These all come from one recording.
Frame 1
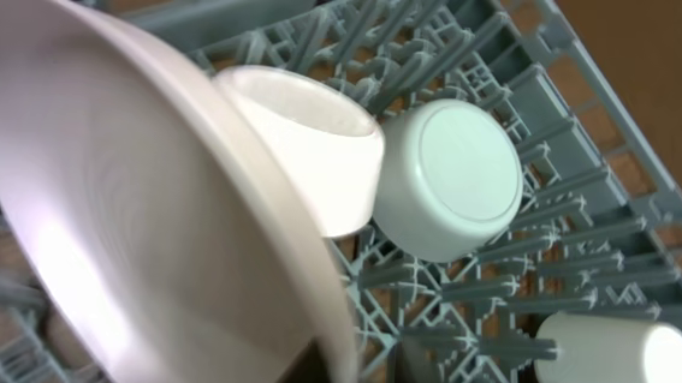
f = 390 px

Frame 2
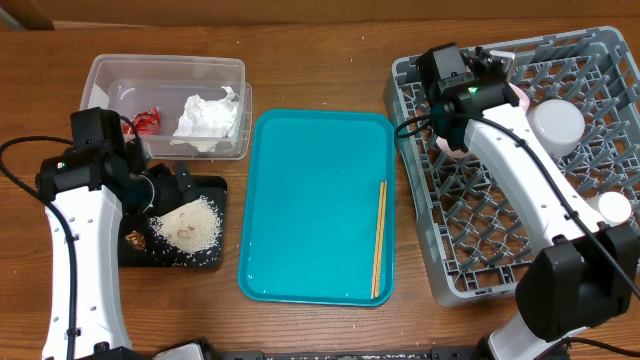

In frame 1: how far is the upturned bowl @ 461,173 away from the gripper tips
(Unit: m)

0.176

